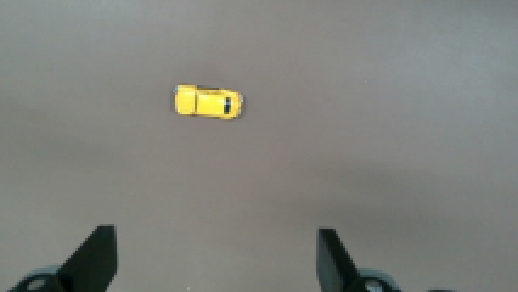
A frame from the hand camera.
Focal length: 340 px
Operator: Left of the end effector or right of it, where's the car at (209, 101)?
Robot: left
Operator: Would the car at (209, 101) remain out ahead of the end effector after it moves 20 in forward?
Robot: no
